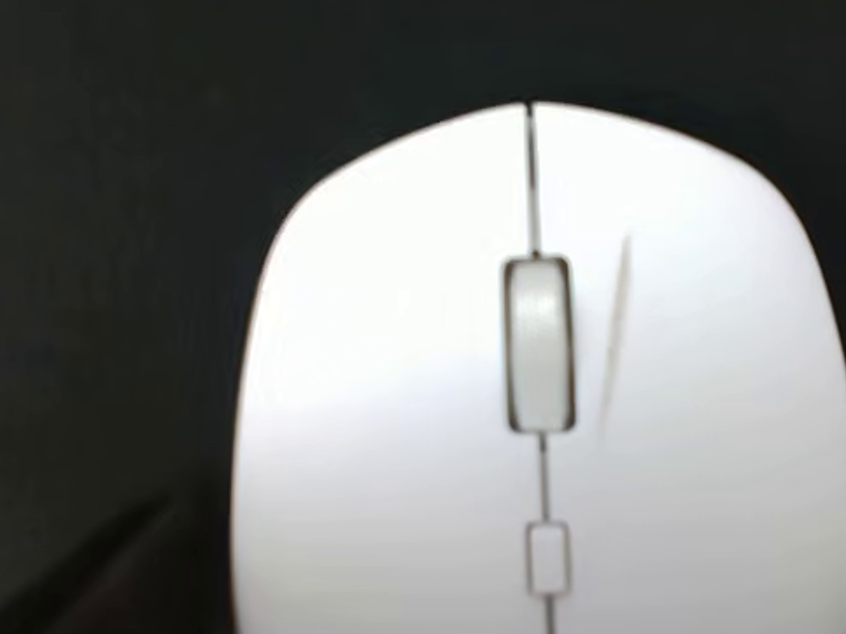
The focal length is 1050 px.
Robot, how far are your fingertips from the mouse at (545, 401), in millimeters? 31mm
